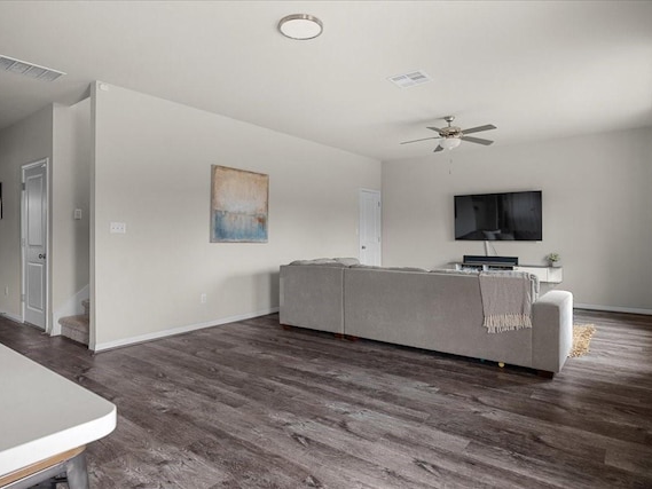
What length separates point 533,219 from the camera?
6709 mm

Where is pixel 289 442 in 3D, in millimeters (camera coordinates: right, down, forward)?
(-202, 1081, 2230)

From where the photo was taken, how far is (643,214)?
5.94 metres

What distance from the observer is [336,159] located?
285 inches

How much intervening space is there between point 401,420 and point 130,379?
212 centimetres

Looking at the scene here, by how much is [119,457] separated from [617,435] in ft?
8.88

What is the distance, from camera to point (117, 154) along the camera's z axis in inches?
163

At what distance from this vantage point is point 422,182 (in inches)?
313

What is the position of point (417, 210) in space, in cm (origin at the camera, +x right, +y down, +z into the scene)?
(178, -67, 804)

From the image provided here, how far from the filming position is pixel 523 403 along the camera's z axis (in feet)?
9.15

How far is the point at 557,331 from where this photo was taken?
321 centimetres

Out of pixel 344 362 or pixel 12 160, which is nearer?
pixel 344 362

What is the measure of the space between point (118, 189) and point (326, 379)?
2.85m

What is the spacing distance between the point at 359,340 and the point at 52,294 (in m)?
3.52

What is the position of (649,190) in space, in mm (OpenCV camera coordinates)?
(4552, -760, 5895)

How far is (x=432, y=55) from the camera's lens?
3.54 metres

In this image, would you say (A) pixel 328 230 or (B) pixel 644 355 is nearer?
(B) pixel 644 355

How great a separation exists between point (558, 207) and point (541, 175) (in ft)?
1.91

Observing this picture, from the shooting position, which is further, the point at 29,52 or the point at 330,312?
the point at 330,312

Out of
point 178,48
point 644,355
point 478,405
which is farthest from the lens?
point 644,355

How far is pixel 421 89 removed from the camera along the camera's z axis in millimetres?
4350

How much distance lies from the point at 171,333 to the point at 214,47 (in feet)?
9.99

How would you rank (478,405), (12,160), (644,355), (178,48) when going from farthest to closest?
1. (12,160)
2. (644,355)
3. (178,48)
4. (478,405)
